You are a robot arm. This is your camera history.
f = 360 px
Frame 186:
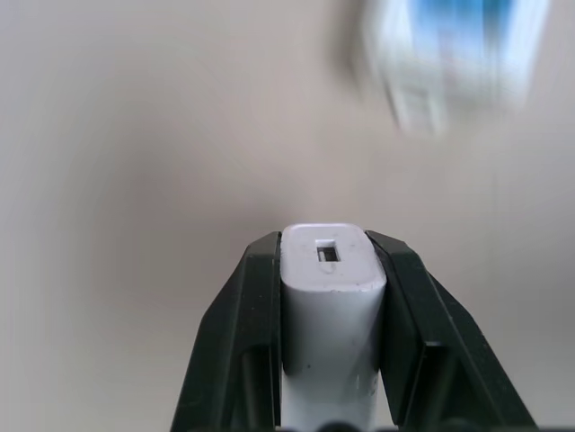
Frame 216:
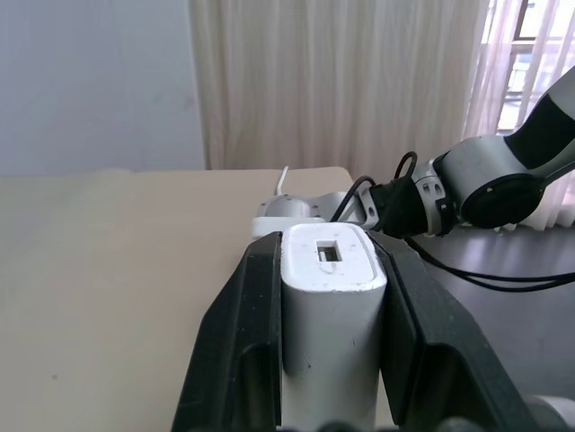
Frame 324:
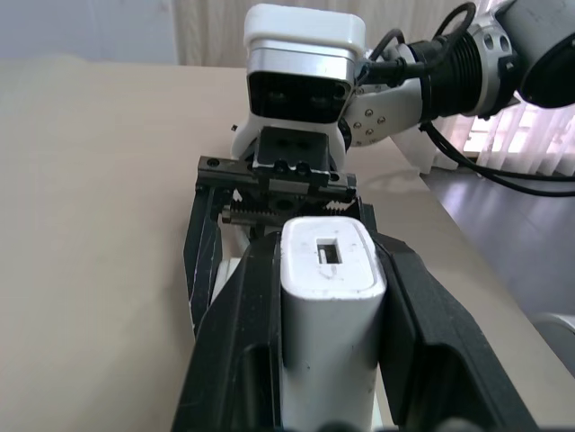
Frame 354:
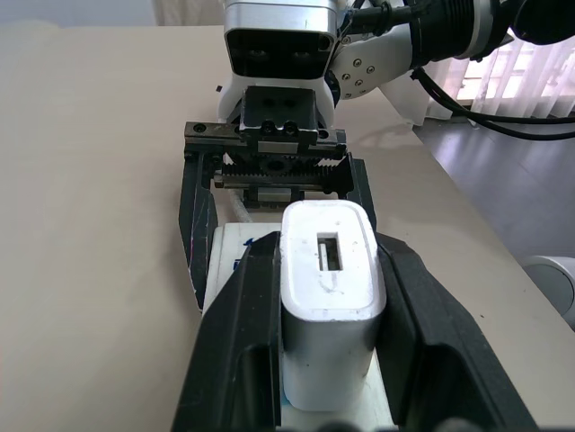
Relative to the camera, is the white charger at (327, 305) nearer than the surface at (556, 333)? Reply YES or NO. YES
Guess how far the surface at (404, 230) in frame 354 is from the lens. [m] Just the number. 0.212
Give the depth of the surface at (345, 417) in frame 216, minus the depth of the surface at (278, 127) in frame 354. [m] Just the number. -0.081
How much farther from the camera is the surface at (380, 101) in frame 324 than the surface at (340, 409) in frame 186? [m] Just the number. 0.167
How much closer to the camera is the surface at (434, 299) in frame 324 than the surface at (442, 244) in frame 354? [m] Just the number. 0.139
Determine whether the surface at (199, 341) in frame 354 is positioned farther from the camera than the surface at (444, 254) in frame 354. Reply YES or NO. NO
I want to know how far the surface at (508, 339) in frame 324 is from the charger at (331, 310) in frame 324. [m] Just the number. 0.158
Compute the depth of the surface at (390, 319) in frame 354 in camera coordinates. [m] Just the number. 0.072
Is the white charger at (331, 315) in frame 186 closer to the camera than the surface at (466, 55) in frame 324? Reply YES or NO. YES
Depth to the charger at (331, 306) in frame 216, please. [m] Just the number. 0.070
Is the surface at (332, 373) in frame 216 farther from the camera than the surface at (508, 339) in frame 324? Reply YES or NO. NO
